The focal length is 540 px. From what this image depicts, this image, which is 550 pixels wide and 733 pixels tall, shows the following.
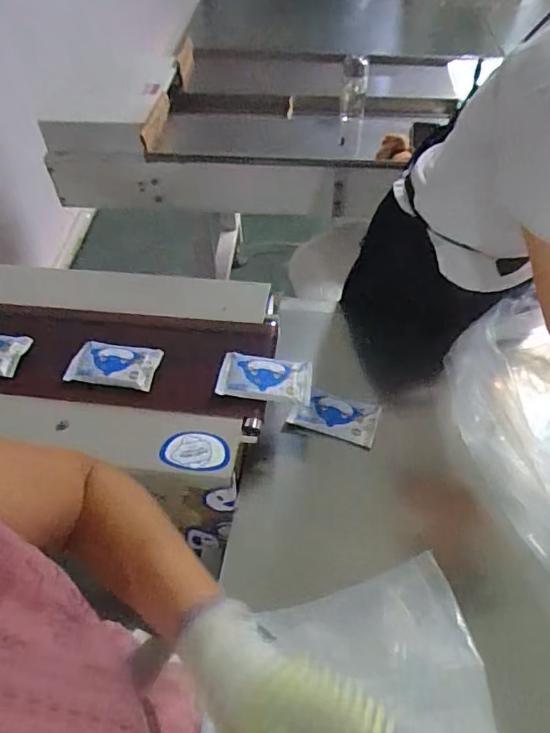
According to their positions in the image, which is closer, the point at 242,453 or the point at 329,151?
the point at 242,453

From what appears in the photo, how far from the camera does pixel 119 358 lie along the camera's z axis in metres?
0.836

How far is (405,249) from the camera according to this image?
88.5cm

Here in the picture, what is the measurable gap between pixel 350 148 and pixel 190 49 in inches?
22.12

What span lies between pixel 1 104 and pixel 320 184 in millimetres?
762

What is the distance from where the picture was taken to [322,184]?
1336mm

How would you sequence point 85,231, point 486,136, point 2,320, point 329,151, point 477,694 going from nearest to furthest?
point 477,694, point 486,136, point 2,320, point 329,151, point 85,231

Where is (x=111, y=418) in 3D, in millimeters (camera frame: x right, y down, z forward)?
(-246, 78, 807)

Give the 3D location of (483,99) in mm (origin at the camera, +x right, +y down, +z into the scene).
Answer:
(274, -352, 707)

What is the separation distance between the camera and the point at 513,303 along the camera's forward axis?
37.53 inches

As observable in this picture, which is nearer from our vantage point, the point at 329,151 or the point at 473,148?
the point at 473,148

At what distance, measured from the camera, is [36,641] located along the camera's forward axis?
27.4cm

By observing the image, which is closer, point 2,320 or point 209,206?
point 2,320

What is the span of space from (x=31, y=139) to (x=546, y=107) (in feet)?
3.733

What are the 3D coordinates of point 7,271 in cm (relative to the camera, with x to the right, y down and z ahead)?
(-47.7, -17.0, 95.9)

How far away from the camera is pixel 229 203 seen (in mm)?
1384

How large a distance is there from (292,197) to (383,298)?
0.575 meters

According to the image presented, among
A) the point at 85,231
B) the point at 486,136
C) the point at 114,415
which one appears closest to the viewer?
the point at 486,136

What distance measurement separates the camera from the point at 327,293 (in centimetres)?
127.3

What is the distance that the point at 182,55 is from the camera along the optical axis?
1.508 metres

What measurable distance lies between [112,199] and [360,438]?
2.922ft

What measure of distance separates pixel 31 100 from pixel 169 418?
0.916 m

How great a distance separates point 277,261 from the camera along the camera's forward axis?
2.126m
